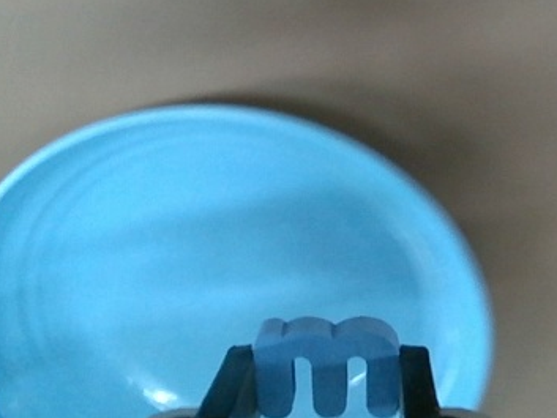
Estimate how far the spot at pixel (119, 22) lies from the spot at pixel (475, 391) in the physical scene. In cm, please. 19 cm
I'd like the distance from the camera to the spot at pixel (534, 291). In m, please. 0.24 m
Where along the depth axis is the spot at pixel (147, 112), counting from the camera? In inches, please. 8 in
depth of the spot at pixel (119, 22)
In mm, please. 211 mm
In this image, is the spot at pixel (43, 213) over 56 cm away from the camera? No
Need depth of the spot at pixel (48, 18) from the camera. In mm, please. 213 mm
